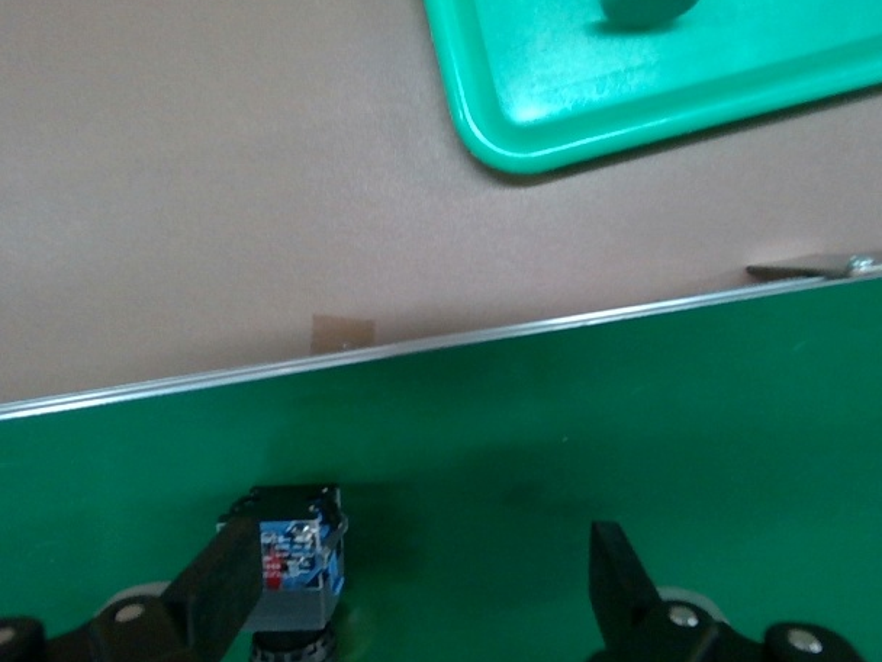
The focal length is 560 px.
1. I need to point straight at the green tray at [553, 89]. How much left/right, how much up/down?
1.9 inches right / 6.1 inches up.
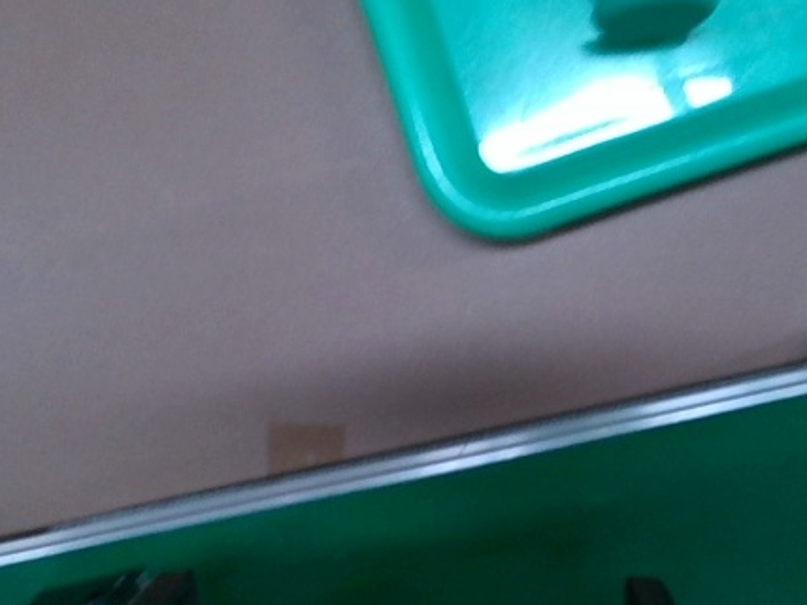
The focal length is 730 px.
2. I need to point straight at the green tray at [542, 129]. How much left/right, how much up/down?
1.5 inches right / 4.7 inches up.
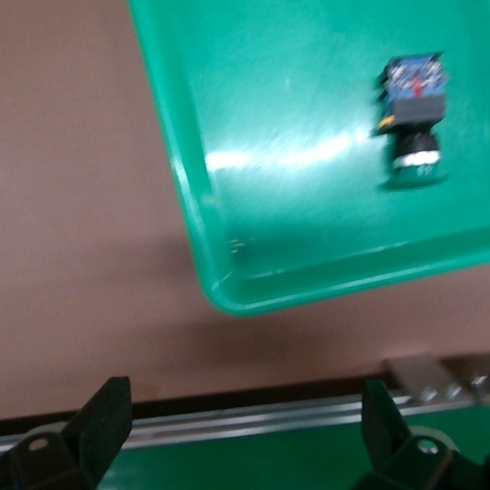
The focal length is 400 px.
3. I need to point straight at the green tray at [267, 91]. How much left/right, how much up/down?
0.3 inches right / 6.0 inches up.
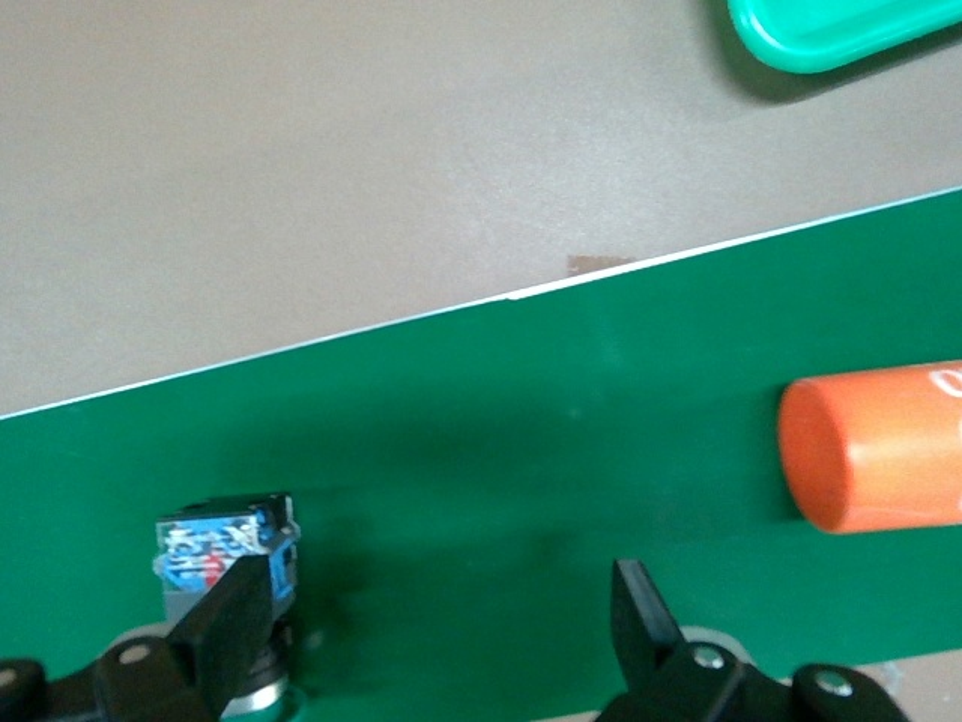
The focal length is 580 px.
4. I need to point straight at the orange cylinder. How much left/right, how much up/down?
4.6 inches right / 1.5 inches up.
